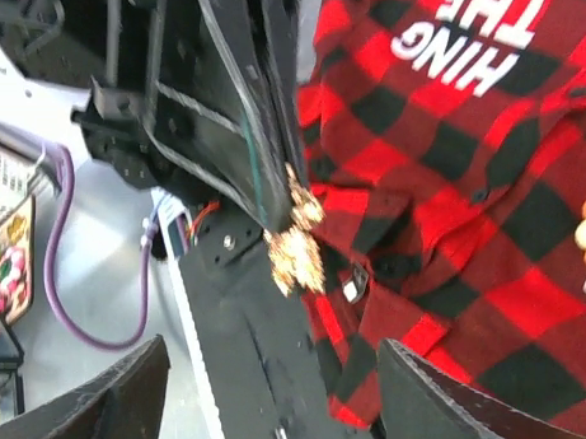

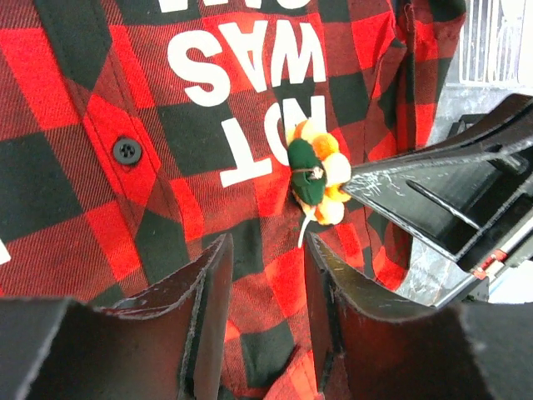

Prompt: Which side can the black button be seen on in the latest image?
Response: left

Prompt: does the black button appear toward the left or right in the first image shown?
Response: right

